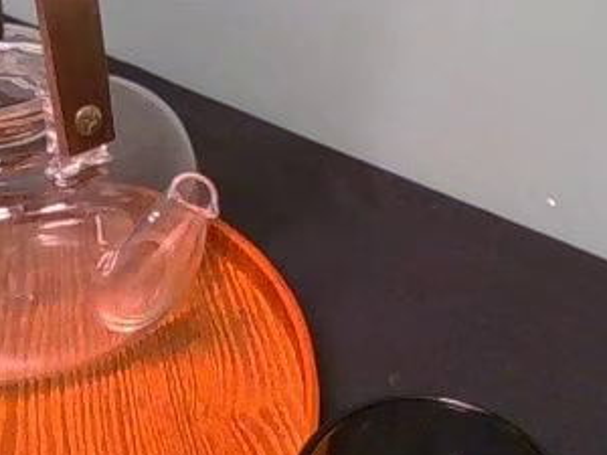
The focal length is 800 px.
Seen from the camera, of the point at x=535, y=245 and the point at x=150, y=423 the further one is the point at x=535, y=245.
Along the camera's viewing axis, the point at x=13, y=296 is 267 mm out.
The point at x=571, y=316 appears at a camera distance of 330 mm.
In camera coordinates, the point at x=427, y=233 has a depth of 389 mm.
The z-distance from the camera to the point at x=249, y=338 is 315 mm.
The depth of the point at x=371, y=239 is 386 mm.
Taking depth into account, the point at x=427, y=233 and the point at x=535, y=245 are 53 mm apart.
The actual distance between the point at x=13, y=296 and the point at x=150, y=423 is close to 61 mm.
